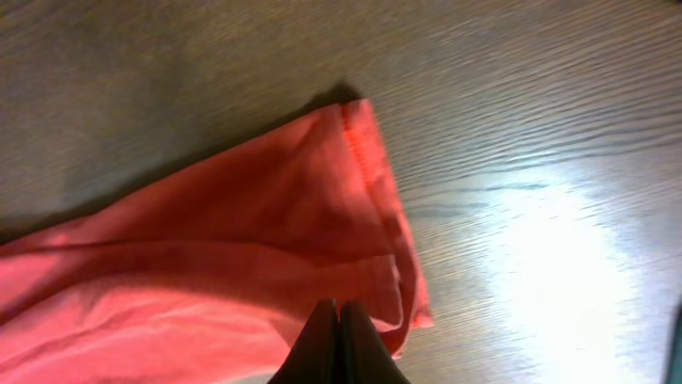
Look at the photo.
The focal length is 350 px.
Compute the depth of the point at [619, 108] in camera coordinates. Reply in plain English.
17.9 cm or so.
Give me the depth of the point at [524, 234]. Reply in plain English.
That's 21.0 cm.
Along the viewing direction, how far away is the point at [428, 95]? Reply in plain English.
The point at [428, 95] sits about 17.9 cm away.
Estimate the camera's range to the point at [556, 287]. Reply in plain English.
Looks like 22.4 cm.
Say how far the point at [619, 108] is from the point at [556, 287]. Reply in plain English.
Straight line: 11.6 cm.
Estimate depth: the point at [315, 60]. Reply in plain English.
17.3 cm from the camera.
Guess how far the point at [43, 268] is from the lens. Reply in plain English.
21.9 cm from the camera.
